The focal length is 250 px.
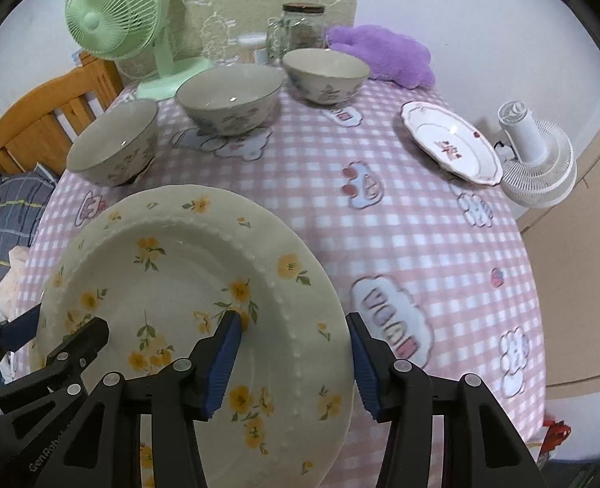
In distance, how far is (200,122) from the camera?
228 millimetres

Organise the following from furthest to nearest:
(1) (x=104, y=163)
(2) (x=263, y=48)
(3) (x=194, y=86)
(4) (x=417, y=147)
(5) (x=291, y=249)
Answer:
(2) (x=263, y=48) > (4) (x=417, y=147) > (3) (x=194, y=86) > (1) (x=104, y=163) > (5) (x=291, y=249)

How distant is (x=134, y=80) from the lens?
15.52 inches

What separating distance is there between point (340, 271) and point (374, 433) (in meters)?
0.143

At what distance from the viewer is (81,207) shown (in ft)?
0.740

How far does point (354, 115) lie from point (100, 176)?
331 mm

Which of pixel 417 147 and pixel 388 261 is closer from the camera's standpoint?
pixel 388 261

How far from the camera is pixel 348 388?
0.290 ft

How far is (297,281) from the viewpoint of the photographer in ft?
0.357

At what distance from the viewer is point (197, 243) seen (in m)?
0.128

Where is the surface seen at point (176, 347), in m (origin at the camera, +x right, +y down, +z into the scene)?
(-0.070, 0.058, 0.119)

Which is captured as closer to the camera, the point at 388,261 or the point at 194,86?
the point at 388,261

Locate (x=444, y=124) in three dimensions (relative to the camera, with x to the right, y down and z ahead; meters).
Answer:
(0.238, -0.198, 0.321)

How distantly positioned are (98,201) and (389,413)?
34.5 cm

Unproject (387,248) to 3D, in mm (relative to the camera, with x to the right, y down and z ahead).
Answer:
(83, 4, 223)

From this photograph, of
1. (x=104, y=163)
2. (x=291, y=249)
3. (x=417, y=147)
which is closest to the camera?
(x=291, y=249)

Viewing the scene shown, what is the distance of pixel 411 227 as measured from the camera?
0.776 ft

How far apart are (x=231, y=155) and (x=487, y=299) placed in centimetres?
32.8

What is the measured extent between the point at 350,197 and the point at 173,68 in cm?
42.4

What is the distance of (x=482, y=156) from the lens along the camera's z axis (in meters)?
0.292

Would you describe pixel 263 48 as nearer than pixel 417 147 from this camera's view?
No

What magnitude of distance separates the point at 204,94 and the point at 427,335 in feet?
1.187

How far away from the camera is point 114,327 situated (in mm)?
119
